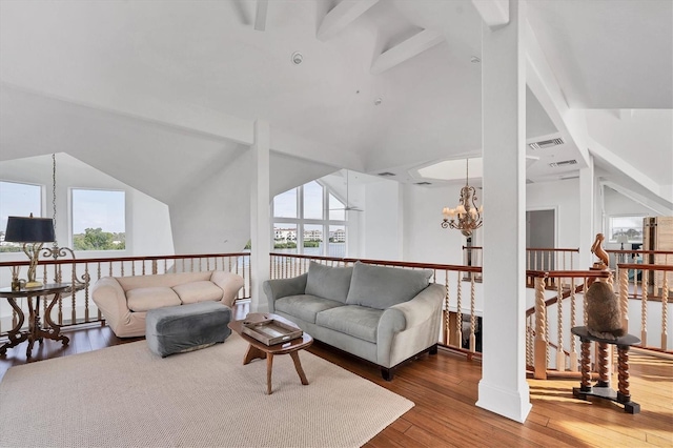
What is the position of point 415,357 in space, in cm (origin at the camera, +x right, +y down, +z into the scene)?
(75, 126, 292)

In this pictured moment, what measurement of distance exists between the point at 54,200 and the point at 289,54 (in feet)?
21.1

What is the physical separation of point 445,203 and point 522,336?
21.1ft

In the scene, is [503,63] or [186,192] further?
[186,192]

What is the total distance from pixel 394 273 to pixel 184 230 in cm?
476

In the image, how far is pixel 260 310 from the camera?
4.82 m

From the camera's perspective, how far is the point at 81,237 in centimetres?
722

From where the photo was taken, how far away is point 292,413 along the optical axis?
2123 mm

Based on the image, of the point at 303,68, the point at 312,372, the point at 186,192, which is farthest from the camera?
the point at 186,192

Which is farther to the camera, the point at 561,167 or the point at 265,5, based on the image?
the point at 561,167

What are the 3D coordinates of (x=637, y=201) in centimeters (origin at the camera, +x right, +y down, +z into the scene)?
(795, -60, 816)

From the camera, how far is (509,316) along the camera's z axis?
212 cm

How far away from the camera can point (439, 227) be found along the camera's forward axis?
8.32m

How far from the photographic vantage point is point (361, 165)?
668 centimetres

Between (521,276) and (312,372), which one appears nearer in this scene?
(521,276)

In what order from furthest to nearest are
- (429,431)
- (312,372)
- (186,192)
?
(186,192) > (312,372) > (429,431)

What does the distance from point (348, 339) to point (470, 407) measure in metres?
1.12

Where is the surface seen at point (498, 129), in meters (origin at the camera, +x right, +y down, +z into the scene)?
(1.14, -0.66, 2.17)

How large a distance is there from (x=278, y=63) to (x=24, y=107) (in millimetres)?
2939

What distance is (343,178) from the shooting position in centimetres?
995

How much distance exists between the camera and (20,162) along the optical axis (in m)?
6.31

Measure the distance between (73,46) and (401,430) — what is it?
15.2 feet

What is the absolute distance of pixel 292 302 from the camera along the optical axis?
3.65 m
